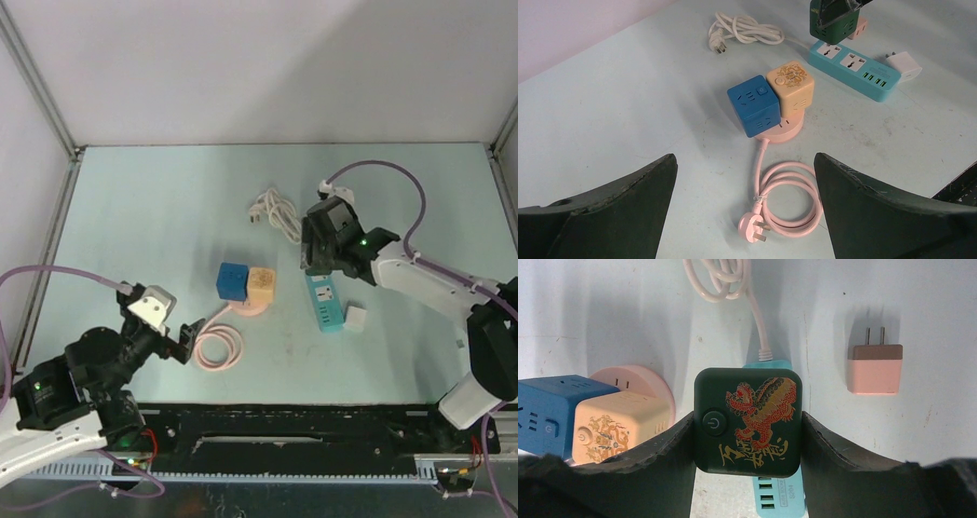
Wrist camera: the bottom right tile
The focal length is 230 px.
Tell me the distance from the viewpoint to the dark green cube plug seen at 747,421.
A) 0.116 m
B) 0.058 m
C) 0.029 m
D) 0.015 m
A
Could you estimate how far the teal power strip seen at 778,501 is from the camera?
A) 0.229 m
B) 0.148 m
A
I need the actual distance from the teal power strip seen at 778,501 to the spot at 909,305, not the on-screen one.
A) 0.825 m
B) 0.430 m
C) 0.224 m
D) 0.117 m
C
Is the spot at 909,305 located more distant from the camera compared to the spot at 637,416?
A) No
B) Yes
B
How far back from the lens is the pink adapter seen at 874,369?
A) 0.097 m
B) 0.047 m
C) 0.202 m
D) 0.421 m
C
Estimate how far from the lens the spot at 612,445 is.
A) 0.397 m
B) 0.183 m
B
